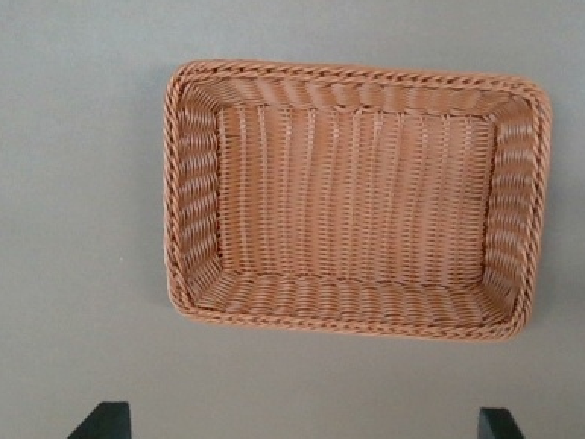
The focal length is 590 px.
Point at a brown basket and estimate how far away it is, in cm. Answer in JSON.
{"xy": [345, 199], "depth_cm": 59.7}
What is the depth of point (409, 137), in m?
0.581
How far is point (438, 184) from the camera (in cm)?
59.0
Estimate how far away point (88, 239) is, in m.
0.618
